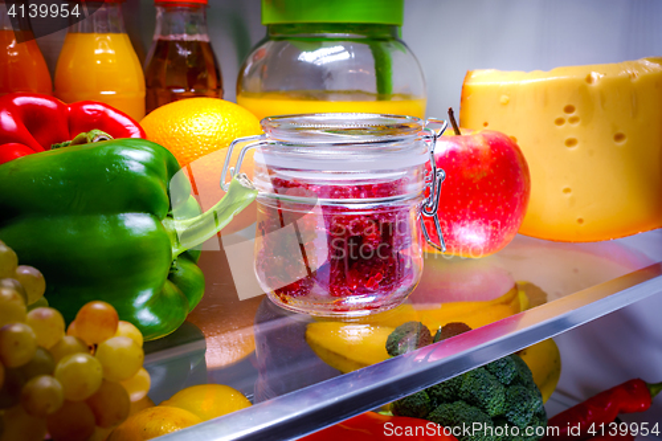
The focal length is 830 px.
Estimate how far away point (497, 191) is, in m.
0.517
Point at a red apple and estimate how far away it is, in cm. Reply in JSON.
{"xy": [479, 192], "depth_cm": 51.6}
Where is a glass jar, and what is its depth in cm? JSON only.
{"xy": [342, 209], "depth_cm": 41.0}
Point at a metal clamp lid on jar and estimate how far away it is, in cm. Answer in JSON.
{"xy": [351, 137], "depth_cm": 40.5}
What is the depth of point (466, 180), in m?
0.515
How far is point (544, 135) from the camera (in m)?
0.557
